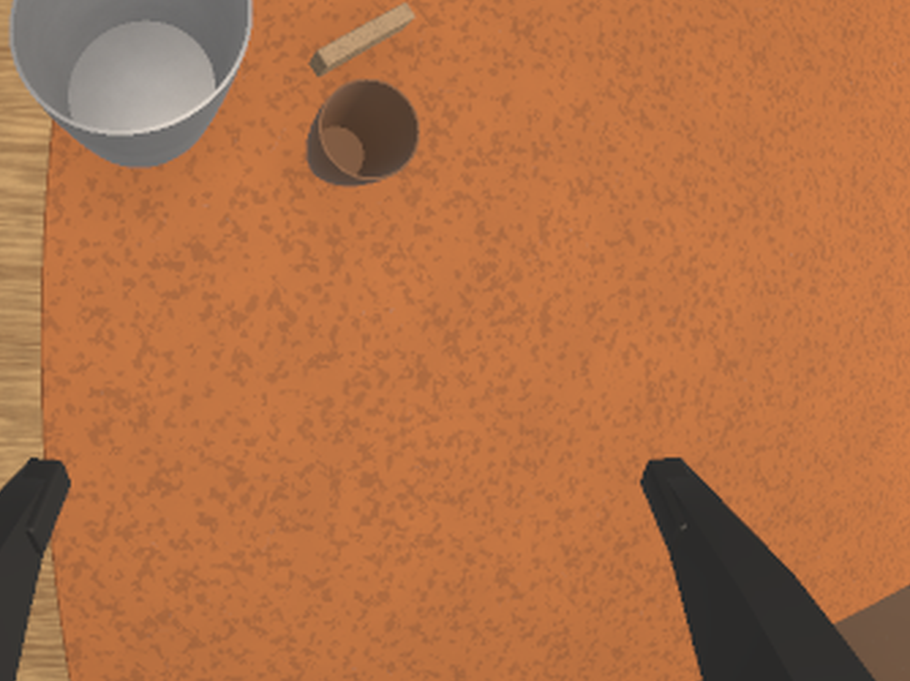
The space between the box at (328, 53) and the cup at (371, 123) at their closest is 29 mm.
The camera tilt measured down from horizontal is 66°.
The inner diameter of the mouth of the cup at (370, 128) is 52 mm.
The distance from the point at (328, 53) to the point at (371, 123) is 52 mm.
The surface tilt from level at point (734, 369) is 0°.
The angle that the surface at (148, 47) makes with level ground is 0°.
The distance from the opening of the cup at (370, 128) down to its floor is 77 mm.
